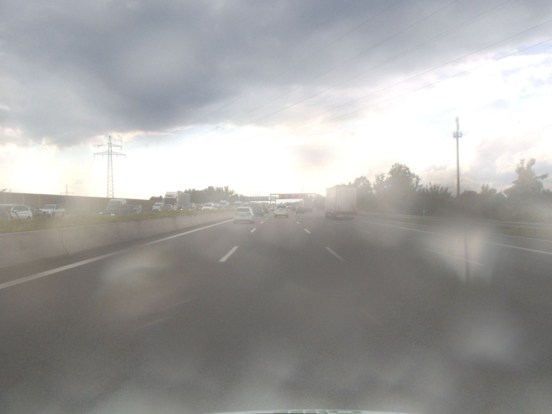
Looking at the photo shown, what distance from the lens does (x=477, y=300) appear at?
30.5 ft

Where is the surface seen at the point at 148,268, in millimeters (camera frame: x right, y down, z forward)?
(-3163, 1459, 13864)

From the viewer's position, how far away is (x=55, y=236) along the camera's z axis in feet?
54.1

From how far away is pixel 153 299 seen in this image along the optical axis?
30.3ft

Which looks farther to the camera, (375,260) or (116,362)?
(375,260)

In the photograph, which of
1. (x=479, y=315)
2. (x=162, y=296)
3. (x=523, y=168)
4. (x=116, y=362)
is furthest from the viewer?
(x=523, y=168)

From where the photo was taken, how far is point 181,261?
620 inches

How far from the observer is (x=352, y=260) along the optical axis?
53.6 feet

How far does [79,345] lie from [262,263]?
30.8ft

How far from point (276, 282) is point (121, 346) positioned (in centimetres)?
555

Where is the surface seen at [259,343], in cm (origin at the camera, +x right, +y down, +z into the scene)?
(-19, 146, 626)

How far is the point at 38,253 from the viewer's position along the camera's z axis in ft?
49.7

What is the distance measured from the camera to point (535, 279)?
12.0m

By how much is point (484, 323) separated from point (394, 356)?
2.33 meters

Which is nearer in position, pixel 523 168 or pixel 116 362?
pixel 116 362

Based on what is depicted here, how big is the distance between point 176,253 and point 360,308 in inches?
429

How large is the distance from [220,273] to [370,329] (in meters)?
6.30

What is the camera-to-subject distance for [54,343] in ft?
20.6

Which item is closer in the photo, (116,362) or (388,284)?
(116,362)

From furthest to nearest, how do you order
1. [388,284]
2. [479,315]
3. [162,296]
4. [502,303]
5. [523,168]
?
[523,168] → [388,284] → [162,296] → [502,303] → [479,315]

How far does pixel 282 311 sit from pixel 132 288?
147 inches

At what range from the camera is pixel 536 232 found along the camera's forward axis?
30998mm

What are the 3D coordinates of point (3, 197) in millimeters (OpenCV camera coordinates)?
(-33536, -1121, 69334)
